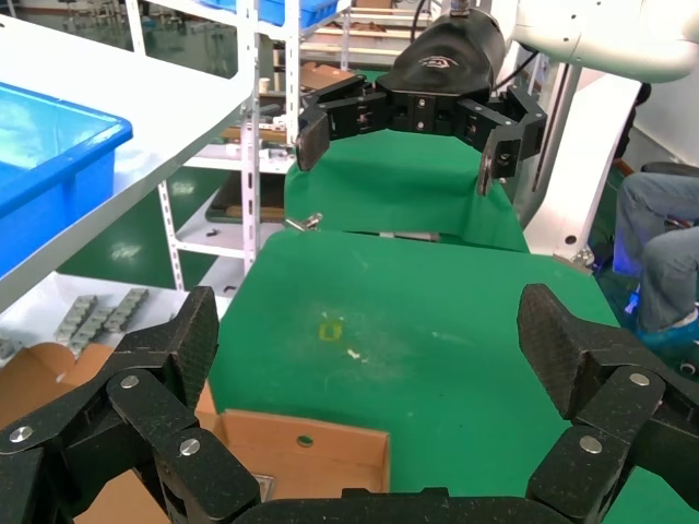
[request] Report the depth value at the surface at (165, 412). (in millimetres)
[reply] about 96 millimetres
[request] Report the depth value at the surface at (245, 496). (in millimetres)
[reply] about 77 millimetres
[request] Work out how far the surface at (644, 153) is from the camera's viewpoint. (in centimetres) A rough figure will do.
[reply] about 319 centimetres
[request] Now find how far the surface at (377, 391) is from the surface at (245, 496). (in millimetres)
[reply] about 540 millimetres
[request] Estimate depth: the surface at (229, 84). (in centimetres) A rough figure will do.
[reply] about 69 centimetres
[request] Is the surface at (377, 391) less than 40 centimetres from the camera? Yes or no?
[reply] no
